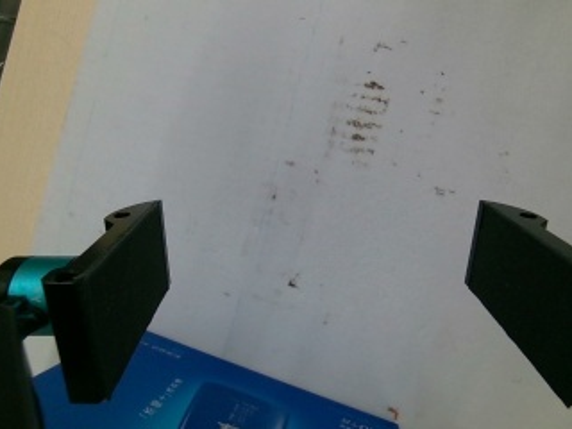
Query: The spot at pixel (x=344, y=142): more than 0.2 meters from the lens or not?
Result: yep
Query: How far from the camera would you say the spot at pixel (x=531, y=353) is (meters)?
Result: 0.086
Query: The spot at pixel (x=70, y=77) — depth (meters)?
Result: 0.372
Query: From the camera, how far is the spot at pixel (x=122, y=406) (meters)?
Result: 0.229
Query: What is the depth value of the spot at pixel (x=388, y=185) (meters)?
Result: 0.322
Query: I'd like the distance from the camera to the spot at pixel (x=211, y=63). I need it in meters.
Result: 0.338
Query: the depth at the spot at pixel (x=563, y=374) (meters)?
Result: 0.077
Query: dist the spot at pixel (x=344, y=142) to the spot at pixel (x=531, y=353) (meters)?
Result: 0.257
